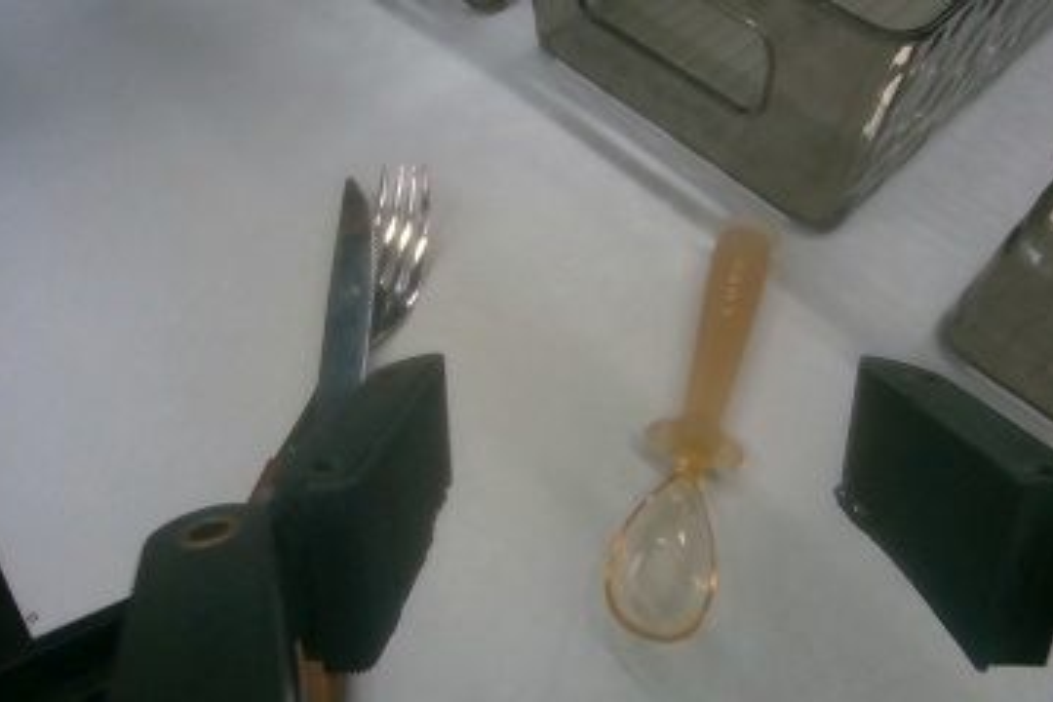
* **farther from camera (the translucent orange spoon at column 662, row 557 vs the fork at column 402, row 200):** The fork.
